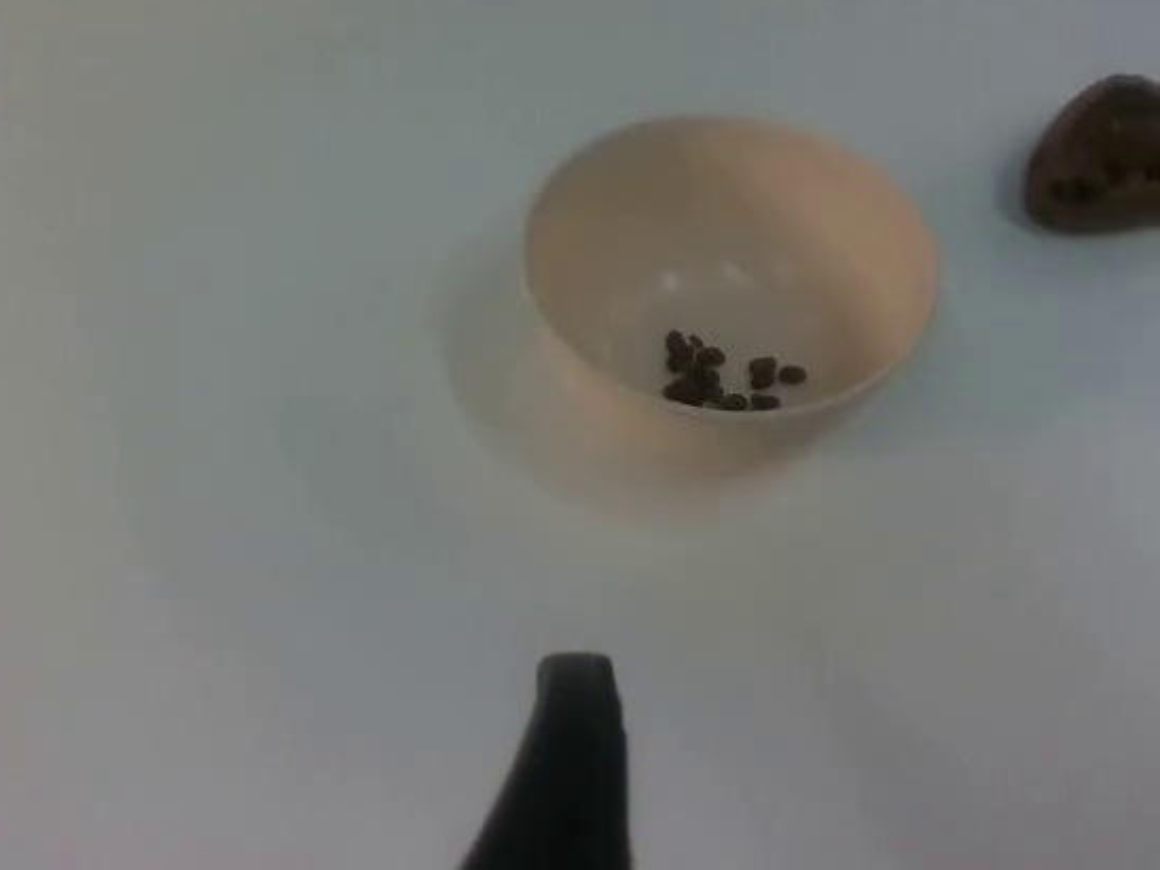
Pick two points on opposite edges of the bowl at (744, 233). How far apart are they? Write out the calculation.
True size ≈ 14.3 cm
Edge pixels: (525, 263), (937, 276)
Size in the image = √((937 − 525)² + (276 − 263)²) = 412 px
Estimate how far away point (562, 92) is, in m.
0.611
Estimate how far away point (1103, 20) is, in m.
0.644
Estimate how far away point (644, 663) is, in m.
0.430
